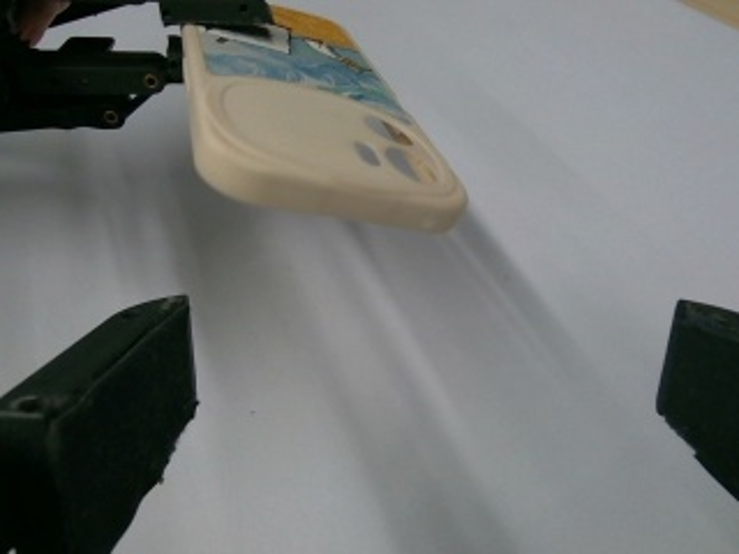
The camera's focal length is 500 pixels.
Taking depth into account, the surface at x=502, y=490 and the desk seen at x=603, y=174 are 0.168 meters apart.
For the surface at x=626, y=65 versus the surface at x=506, y=342, the deeper object is the surface at x=626, y=65.
From the viewpoint of this photo, the desk seen at x=603, y=174 is 0.256 meters away.
The distance from the camera to the surface at x=502, y=490 is 0.178 meters.
Along the camera's viewing axis, the surface at x=172, y=77 is 0.193 meters out.
The camera sees the surface at x=289, y=158 at a depth of 0.132 meters.
By my estimate, the surface at x=91, y=231 is 0.288 meters from the camera.
The real-world distance between the surface at x=262, y=169 and the surface at x=289, y=158 is approximately 0.009 meters.
